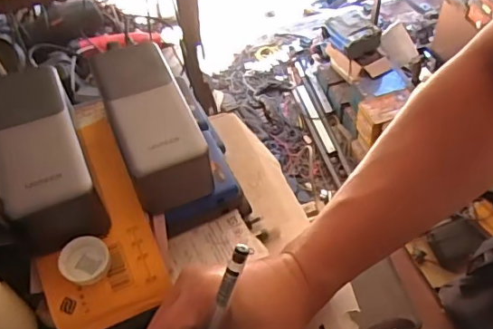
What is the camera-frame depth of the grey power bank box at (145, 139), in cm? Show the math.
Edge pixels: (121, 46), (184, 205)
Real size across the line of sight ≈ 13.0 cm
Size in the image = sqrt((184 - 121)^2 + (205 - 46)^2) = 171 px
Focal length ≈ 510 px
Distance from the camera = focal length * real size / size in the image = 510 * 13.0 / 171 = 38.8 cm
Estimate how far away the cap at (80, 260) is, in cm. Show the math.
Edge pixels: (57, 260), (110, 260)
Real size across the line of sight ≈ 3.5 cm
Size in the image = 110 - 57 = 53 px
Distance from the camera = focal length * real size / size in the image = 510 * 3.5 / 53 = 33.7 cm
